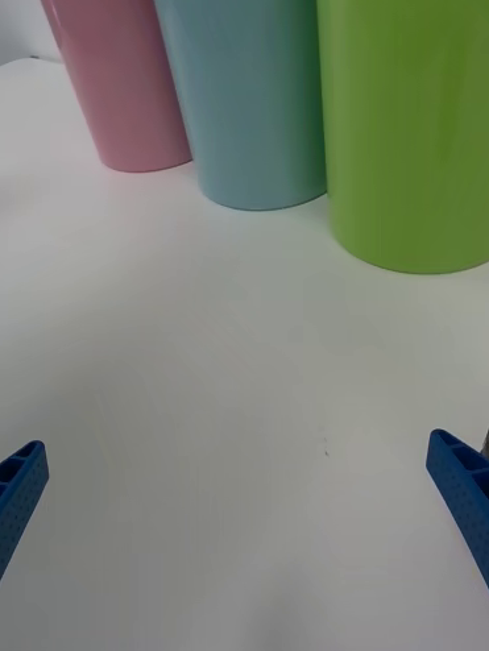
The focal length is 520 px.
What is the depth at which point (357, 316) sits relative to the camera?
1.204ft

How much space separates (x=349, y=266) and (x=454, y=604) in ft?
0.791

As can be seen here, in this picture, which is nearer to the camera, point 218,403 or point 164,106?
point 218,403

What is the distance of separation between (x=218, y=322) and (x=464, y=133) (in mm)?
203

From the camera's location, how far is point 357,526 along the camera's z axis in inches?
10.46

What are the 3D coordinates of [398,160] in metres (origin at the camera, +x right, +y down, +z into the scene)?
(0.099, -0.106, 0.329)

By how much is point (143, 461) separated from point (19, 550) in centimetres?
7.9

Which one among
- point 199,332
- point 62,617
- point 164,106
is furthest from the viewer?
point 164,106

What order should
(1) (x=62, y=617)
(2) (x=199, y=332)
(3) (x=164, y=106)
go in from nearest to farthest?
1. (1) (x=62, y=617)
2. (2) (x=199, y=332)
3. (3) (x=164, y=106)

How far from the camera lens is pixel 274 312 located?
38.1cm

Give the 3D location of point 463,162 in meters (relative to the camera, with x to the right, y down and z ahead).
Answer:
(0.136, -0.101, 0.319)

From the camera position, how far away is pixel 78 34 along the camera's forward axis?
45.9 centimetres

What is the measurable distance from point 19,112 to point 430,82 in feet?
2.156

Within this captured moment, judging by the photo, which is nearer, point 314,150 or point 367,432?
point 367,432

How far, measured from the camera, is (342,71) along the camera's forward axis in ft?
1.030

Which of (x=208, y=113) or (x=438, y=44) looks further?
(x=208, y=113)

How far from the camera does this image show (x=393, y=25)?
27.0 cm

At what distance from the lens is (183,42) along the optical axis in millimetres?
382

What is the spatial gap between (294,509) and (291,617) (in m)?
0.051

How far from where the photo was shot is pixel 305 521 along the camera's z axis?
10.68 inches

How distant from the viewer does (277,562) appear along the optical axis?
25.9cm

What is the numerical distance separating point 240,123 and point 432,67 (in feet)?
0.566

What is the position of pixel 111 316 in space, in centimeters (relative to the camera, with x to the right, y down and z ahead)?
(-10.3, -0.7, 40.0)
